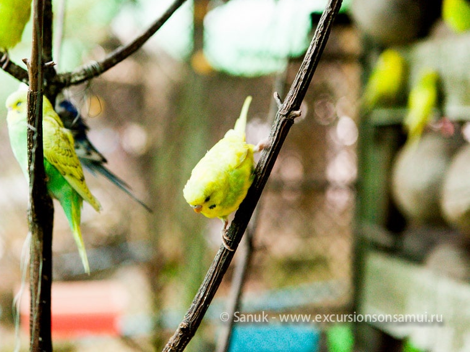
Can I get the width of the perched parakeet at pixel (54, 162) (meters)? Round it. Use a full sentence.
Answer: The physical width of the perched parakeet at pixel (54, 162) comes out to 0.05 m.
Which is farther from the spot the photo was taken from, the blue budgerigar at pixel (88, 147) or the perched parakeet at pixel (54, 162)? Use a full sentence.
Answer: Of the pair the blue budgerigar at pixel (88, 147) and the perched parakeet at pixel (54, 162), the one farther out is the blue budgerigar.
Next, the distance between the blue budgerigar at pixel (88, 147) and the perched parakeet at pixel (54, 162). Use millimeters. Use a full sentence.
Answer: The blue budgerigar at pixel (88, 147) and the perched parakeet at pixel (54, 162) are 84 mm apart.
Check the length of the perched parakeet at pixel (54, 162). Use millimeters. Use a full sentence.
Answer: End to end, the perched parakeet at pixel (54, 162) spans about 164 mm.
